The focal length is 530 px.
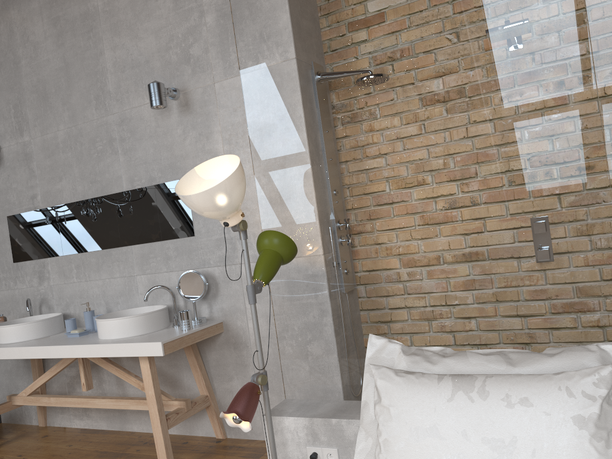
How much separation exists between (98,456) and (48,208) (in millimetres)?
1839

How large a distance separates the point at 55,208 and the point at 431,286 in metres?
3.04

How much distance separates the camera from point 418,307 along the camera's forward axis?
214cm

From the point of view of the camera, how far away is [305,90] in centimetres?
231

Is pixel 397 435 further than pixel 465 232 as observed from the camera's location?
No

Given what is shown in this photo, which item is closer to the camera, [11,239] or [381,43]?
[381,43]

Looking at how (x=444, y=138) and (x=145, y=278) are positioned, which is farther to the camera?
(x=145, y=278)

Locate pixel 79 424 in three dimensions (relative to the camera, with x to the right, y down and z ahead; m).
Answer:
(-1.72, 1.48, 4.02)

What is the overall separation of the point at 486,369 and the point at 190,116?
2415mm

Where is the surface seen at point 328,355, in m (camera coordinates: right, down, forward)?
(0.10, 0.56, 2.34)

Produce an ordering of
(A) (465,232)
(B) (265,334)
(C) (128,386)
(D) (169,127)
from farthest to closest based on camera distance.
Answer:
(C) (128,386) → (D) (169,127) → (B) (265,334) → (A) (465,232)

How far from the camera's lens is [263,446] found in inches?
125

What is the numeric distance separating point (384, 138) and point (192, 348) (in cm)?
196

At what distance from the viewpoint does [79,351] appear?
314 centimetres

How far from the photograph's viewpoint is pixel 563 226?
74.4 inches

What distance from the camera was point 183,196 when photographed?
1852 mm

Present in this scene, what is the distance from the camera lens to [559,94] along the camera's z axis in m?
1.87

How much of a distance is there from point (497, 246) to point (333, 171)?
28.9 inches

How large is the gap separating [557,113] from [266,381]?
1446 mm

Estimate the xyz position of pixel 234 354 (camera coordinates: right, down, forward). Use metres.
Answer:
(-0.45, 0.79, 3.34)

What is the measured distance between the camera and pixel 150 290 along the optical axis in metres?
3.38

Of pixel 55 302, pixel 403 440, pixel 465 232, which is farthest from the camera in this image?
pixel 55 302

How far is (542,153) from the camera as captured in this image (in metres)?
1.91
